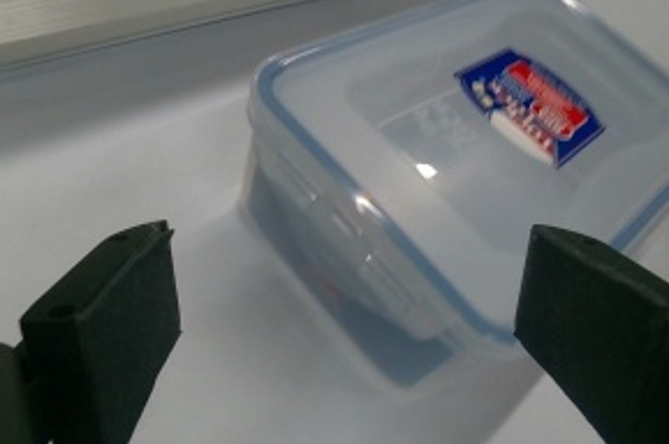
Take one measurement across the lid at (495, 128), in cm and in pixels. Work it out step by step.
Physical span ≈ 11.0 cm
Opposite edges: (388, 21), (609, 242)
Span in pixels = √((609 − 388)² + (242 − 21)²) = 313 px
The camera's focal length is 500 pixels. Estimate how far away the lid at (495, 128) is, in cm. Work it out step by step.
Distance = focal length × physical span ÷ span in pixels = 500 × 11.0 ÷ 313 = 17.6 cm
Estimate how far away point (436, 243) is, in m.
0.143
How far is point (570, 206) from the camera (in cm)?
16.4
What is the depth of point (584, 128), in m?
0.187
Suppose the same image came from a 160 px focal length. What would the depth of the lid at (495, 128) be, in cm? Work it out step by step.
Distance = focal length × physical span ÷ span in pixels = 160 × 11.0 ÷ 313 = 5.6 cm
